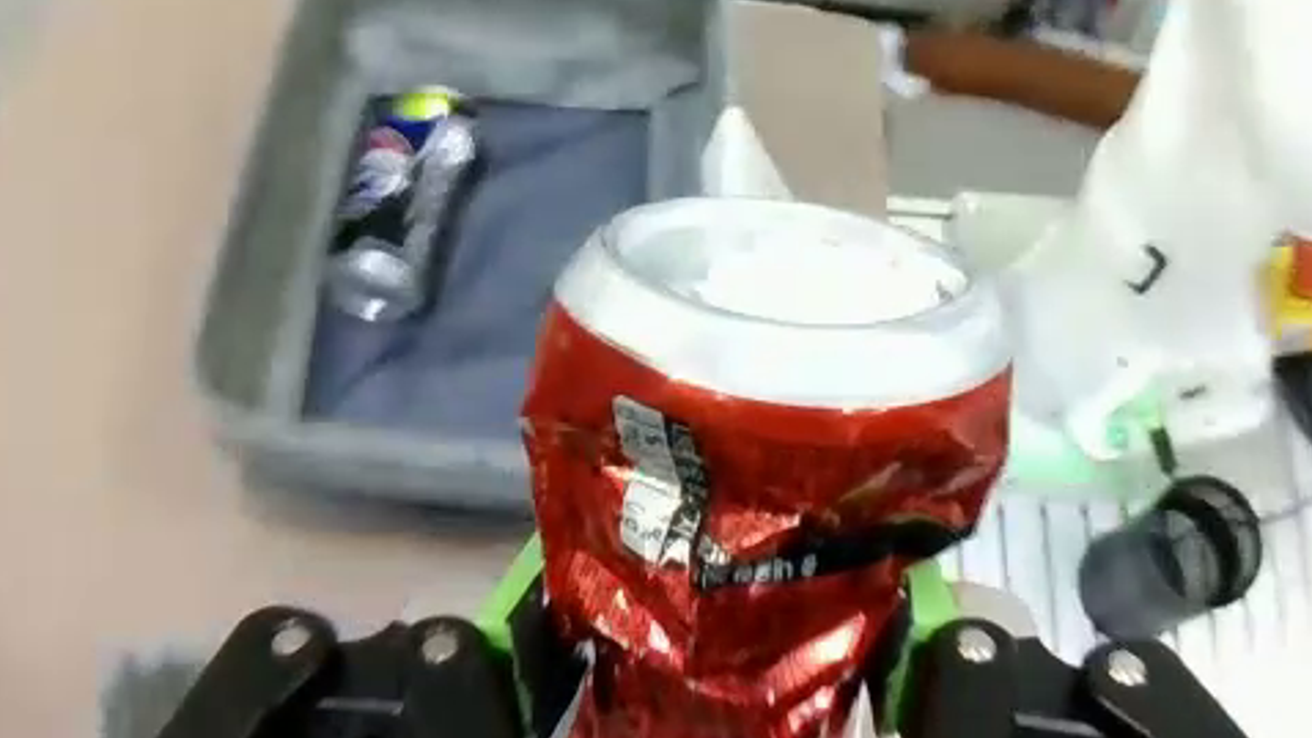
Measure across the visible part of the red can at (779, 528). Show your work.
Physical size ~ 5.1 cm
Edge pixels: (539, 528), (967, 528)
Apparent size = 967 - 539 = 428 px
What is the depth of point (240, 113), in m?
0.558
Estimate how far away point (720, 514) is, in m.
0.104
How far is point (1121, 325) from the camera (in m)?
0.523
